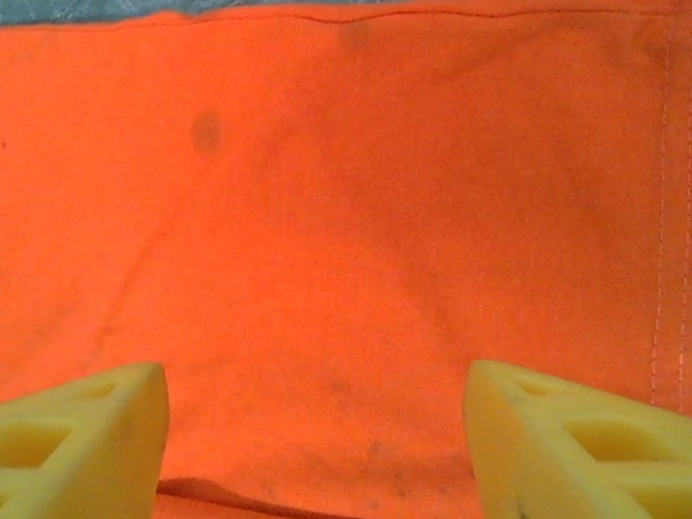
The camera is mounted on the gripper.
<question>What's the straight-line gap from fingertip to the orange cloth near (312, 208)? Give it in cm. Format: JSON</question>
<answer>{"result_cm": 8.9}</answer>
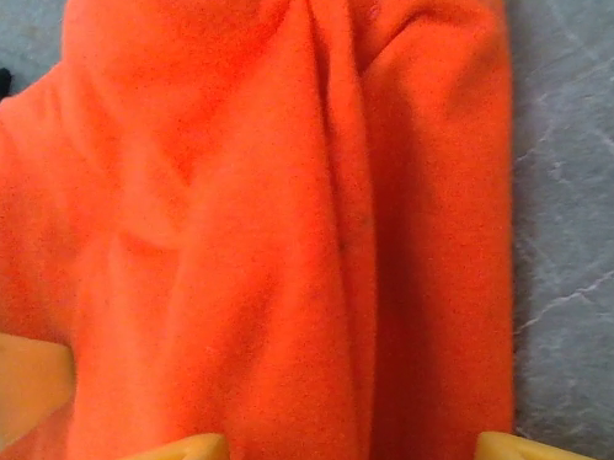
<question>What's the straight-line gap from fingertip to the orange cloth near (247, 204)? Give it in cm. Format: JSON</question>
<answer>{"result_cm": 5.7}</answer>
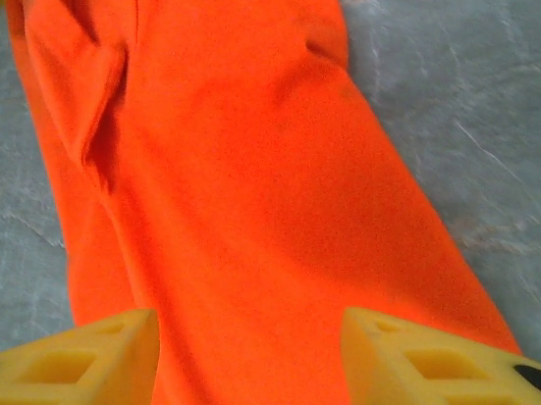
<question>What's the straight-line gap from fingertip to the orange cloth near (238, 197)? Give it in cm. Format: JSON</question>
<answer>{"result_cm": 8.0}</answer>
